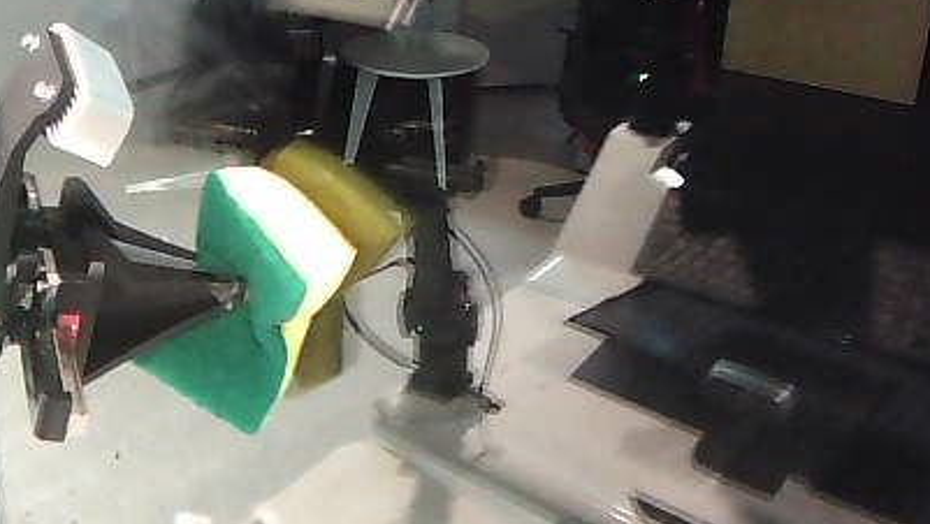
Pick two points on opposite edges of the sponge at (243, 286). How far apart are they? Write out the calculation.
True span ≈ 10.3 cm
Endpoints: (186, 396), (296, 189)
Apparent span = sqrt((296 - 186)^2 + (396 - 189)^2) = 234 px
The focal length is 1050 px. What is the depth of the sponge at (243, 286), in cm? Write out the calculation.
Depth = focal length * true span / apparent span = 1050 * 10.3 / 234 = 46.2 cm
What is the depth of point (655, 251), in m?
1.400
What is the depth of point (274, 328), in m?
0.438
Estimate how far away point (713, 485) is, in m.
1.034
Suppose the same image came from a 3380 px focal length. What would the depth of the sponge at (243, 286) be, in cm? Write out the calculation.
Depth = focal length * true span / apparent span = 3380 * 10.3 / 234 = 148.8 cm
